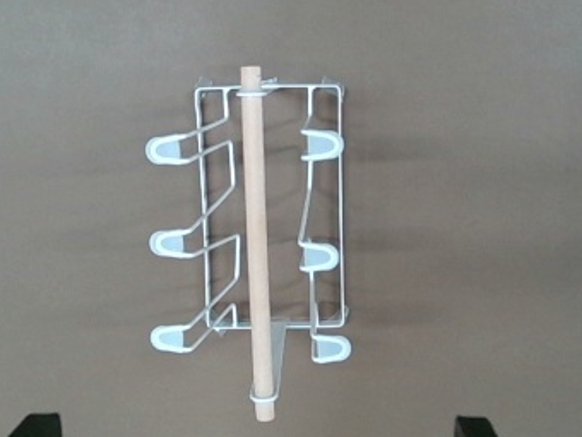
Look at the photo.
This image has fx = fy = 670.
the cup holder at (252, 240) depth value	453 mm
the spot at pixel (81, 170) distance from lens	629 mm
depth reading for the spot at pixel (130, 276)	648 mm
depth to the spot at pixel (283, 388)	666 mm
